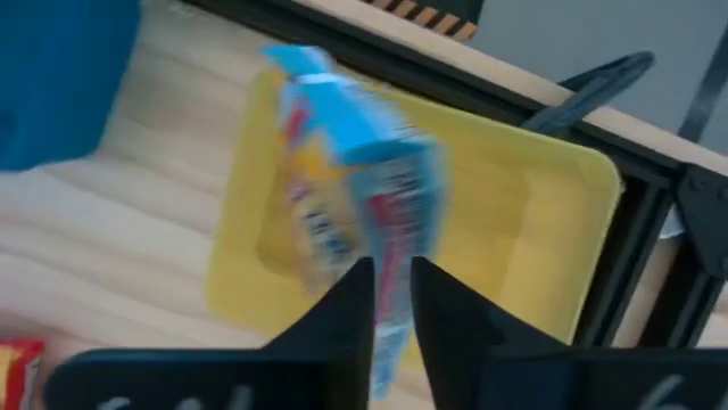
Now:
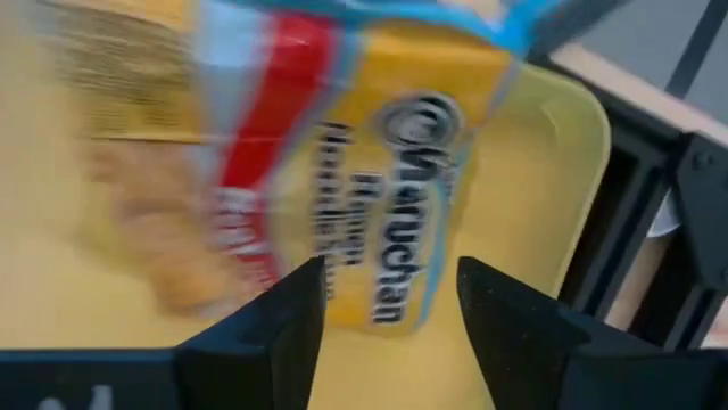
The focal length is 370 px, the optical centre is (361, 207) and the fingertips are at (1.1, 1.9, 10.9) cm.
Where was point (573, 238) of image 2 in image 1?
[599, 242]
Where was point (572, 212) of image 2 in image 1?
[602, 222]
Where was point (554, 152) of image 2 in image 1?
[585, 187]
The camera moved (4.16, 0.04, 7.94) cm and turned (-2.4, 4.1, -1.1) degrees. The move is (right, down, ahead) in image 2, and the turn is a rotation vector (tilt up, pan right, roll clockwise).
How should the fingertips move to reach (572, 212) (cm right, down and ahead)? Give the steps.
Match in image 1: (602, 222)
Lens distortion: small
With the camera's turn undone = (602, 222) rotated by (2.4, -4.1, 1.1) degrees = (566, 210)
Parallax in x = 566 - 572 = -6 px, too small to triangulate
Depth ~ 15.6 cm
Right of the camera = (x - centre x) * depth / focal length = (572 - 361) * 15.6 / 370 = 8.9 cm
Down from the camera = (y - centre y) * depth / focal length = (212 - 207) * 15.6 / 370 = 0.2 cm
Offset = (right, down, depth) - fingertips = (8.9, 0.2, 15.6) - (1.1, 1.9, 10.9) = (7.8, -1.7, 4.7) cm
Between the fingers? no
